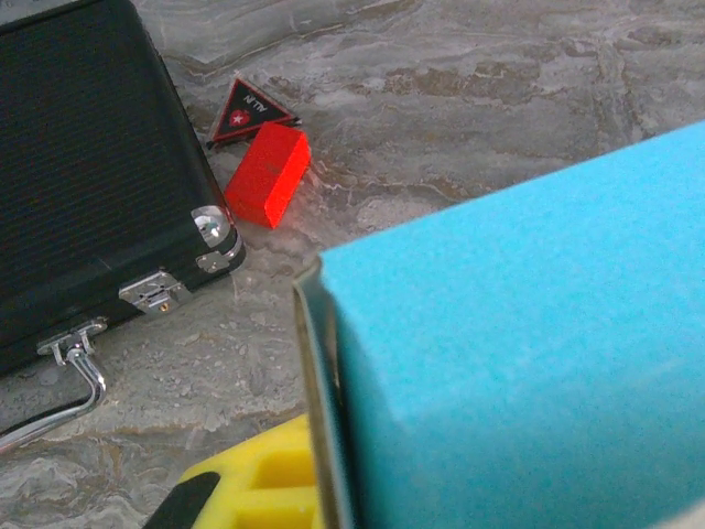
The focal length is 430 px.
(1) If this photo were mirrored left to right, would the part of the black case at [111, 197] end up on the right half?
Solution: yes
(2) Is a left pan the correct fix for the paper box at [510, 338] being off-centre?
Solution: no
